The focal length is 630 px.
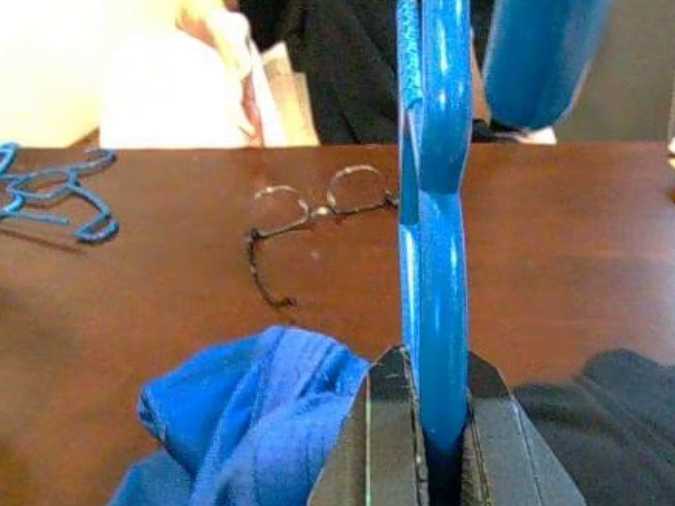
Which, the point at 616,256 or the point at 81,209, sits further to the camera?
the point at 81,209

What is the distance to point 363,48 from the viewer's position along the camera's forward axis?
98.4 cm

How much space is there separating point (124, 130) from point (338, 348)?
2.434 feet

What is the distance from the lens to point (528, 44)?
0.072 meters

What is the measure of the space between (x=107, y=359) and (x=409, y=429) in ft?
1.390

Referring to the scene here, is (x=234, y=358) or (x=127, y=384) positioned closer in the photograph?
(x=234, y=358)

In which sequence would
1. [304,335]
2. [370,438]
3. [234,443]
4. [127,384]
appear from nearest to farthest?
[370,438] → [234,443] → [304,335] → [127,384]

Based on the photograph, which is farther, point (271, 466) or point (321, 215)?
point (321, 215)

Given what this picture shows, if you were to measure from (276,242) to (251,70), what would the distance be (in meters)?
0.289

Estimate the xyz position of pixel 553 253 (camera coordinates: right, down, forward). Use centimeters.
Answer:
(15.8, 0.0, 45.6)

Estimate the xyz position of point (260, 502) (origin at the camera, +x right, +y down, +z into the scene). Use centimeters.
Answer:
(-2.7, 8.7, 21.8)

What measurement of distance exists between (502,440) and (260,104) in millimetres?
731

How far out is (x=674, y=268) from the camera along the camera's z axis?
413mm

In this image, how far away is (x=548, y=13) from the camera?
6.7 cm

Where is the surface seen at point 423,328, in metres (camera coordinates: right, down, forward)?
(0.011, 0.009, 0.078)

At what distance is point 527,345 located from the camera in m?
0.384

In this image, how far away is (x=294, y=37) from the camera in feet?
3.436

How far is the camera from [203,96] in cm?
92.9

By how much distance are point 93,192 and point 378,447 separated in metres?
0.710

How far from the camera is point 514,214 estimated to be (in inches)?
20.07

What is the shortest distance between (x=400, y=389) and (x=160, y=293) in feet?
1.509

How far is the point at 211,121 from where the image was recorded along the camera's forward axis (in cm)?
92.7

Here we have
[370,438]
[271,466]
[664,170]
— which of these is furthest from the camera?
[664,170]
